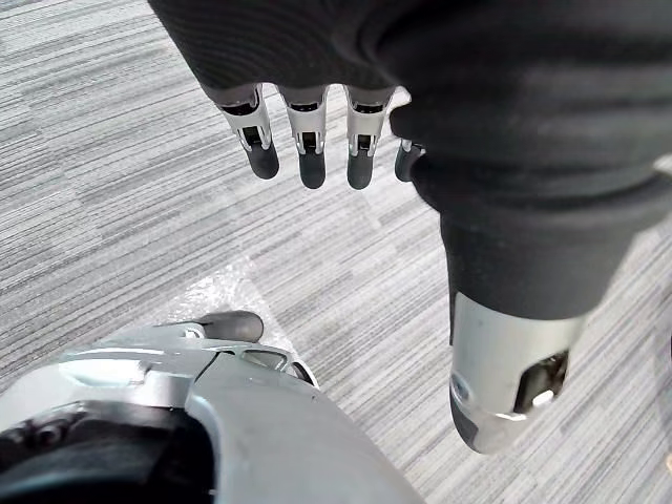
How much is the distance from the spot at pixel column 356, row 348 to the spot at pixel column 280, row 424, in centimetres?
About 49.4 centimetres.
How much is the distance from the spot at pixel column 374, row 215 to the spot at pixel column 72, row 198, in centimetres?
About 54.8 centimetres.
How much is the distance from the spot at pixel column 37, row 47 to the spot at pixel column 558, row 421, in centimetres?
About 129.2 centimetres.
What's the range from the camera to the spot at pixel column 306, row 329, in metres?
That's 0.614 metres.
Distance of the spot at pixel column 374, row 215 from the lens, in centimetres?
It's roughly 68.0 centimetres from the lens.
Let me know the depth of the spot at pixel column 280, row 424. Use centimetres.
Around 15.0 centimetres.
